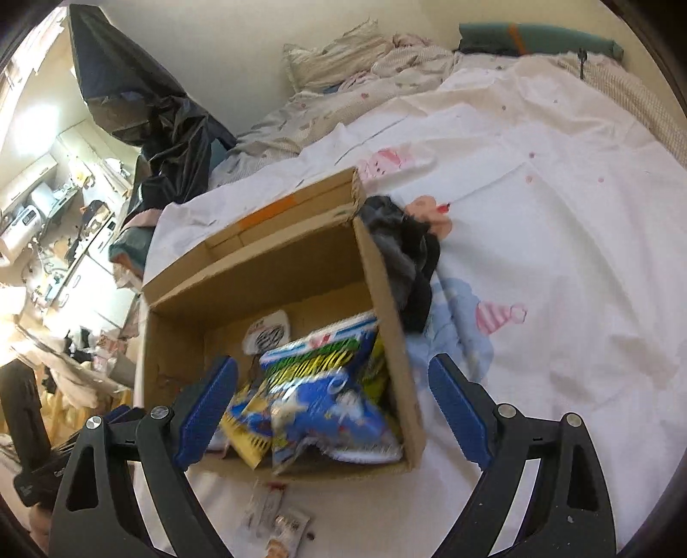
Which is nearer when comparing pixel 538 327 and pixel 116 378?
pixel 538 327

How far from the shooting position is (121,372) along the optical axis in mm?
1219

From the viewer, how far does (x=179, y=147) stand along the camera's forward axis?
0.643 meters

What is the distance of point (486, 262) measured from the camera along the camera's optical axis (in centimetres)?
24.4

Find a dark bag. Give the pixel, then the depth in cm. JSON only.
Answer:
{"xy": [150, 107], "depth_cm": 64.4}

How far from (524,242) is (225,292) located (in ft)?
1.069

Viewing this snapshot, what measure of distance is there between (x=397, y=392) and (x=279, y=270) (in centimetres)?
15.9

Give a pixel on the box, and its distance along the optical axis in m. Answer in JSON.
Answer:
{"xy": [253, 274], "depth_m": 0.248}

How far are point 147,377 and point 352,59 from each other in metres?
1.524

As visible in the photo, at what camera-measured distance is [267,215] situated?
388 mm

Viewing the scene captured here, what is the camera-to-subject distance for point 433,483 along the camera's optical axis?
16.0 centimetres

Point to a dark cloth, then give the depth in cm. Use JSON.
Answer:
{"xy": [408, 257], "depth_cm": 26.0}

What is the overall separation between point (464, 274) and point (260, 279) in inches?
8.30

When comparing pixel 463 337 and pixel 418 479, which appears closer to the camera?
pixel 418 479

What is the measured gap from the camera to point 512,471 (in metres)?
0.042

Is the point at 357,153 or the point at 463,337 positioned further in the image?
the point at 357,153

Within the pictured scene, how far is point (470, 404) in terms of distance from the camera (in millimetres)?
72

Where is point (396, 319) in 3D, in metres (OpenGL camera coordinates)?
(0.052, -0.028, -0.212)

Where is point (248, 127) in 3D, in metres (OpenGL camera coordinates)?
(-0.498, 0.934, -1.309)

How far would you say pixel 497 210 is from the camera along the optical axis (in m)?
0.262

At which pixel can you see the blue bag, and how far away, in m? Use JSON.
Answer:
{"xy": [326, 399], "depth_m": 0.144}
